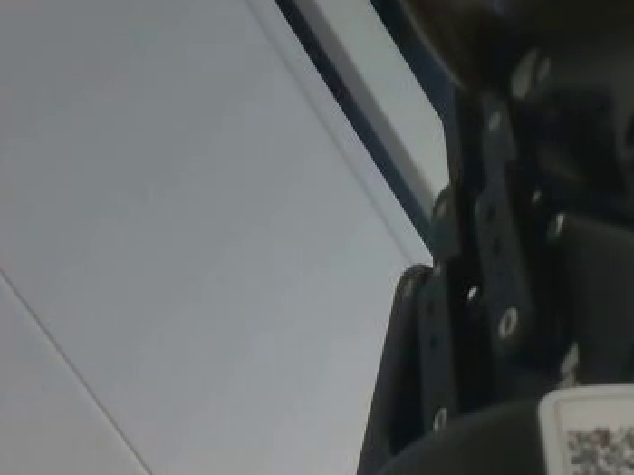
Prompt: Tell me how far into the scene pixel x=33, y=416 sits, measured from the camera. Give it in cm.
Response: 112.7

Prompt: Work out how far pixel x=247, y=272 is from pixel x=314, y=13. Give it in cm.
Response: 29.7

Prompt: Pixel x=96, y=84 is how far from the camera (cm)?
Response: 111.7

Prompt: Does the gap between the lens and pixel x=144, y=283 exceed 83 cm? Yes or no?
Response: yes

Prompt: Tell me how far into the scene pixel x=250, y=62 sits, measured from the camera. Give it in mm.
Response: 1147

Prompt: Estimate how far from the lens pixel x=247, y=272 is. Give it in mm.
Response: 1158

